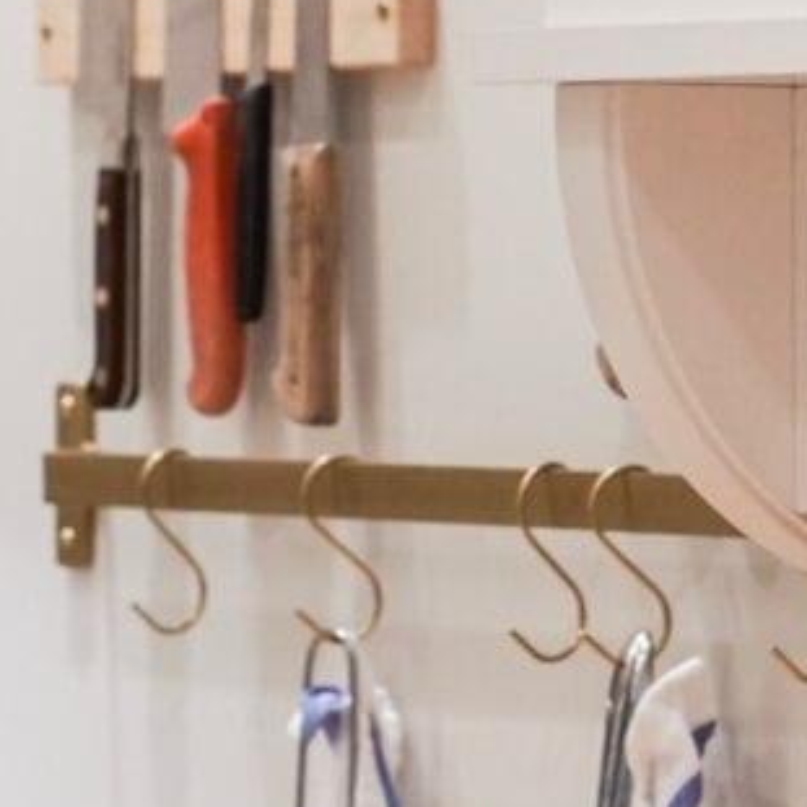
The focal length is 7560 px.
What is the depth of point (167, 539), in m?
2.979
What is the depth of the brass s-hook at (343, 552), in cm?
286.9
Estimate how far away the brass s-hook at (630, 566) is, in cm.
273.9
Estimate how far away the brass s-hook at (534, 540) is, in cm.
276.5
